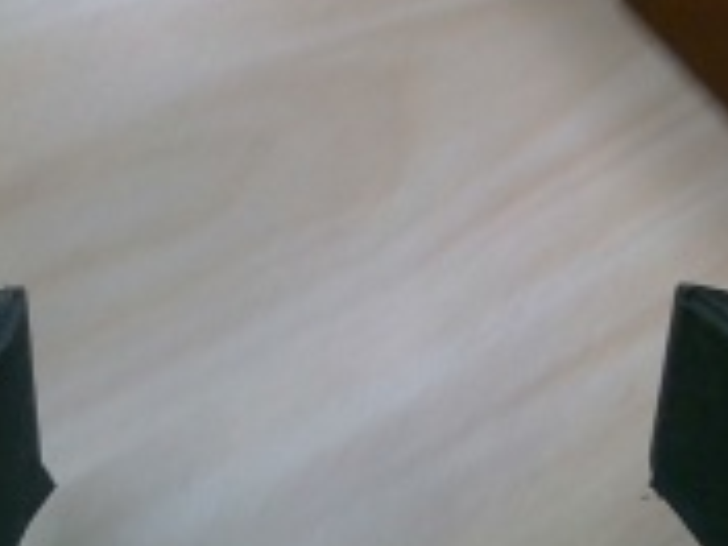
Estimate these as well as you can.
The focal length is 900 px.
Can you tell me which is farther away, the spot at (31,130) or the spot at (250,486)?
The spot at (31,130).
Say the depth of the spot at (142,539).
12.3cm.
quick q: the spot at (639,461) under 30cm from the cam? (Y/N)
Y.
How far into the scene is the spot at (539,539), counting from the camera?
13.3cm.
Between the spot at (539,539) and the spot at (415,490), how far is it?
1.9cm.
